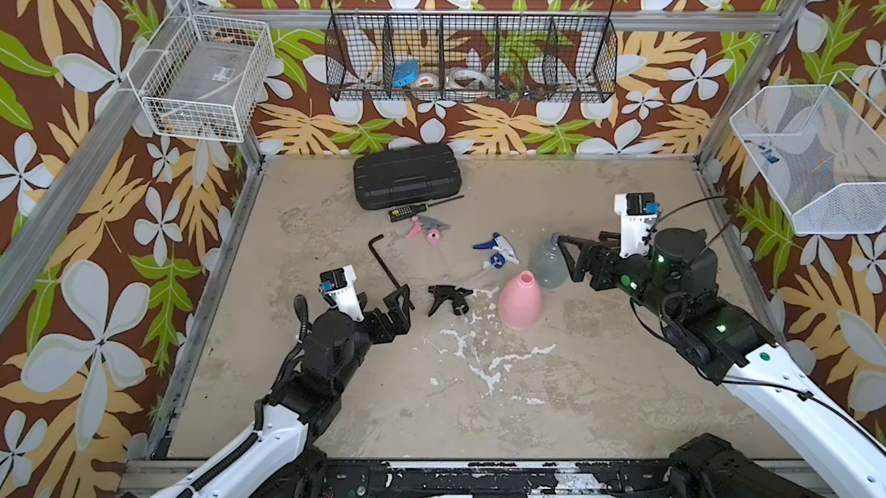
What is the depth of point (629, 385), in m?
0.865
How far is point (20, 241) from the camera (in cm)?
56.9
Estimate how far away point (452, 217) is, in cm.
113.4
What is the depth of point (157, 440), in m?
0.841
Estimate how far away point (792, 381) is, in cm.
48.6
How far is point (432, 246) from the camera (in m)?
1.047
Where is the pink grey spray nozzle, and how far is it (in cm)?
(433, 228), 106.8 cm
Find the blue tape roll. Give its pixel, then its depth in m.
(406, 74), 0.969 m
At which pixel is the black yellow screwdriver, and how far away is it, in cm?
(406, 212), 109.7 cm
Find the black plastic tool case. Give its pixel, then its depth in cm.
(413, 174), 111.4 cm
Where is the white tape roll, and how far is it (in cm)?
(470, 77), 100.6 cm
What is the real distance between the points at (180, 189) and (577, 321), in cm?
84.1
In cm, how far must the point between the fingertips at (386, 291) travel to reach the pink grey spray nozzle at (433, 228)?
25.7
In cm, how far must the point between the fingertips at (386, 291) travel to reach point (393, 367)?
17.0
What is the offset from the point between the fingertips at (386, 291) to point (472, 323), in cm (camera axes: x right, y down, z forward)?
15.8, 8.2, 9.8
